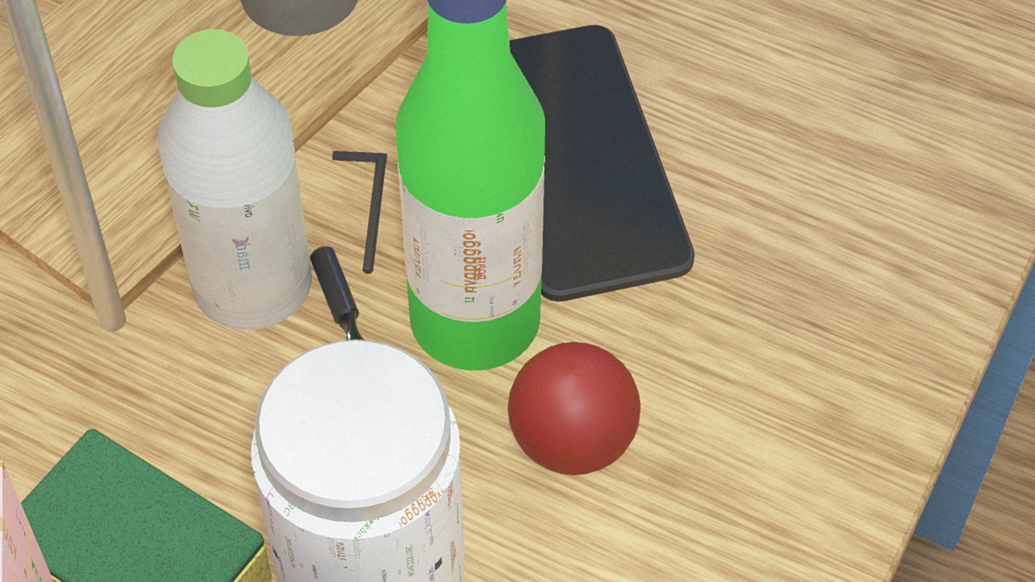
The width across the bottle near x=234, y=187 works out to 5.4 centimeters.
The true width of the ball is 5.5 centimeters.
In the real scene, the bottle near x=234, y=187 and the ball near x=574, y=408 are separated by 16.7 centimeters, point to point.
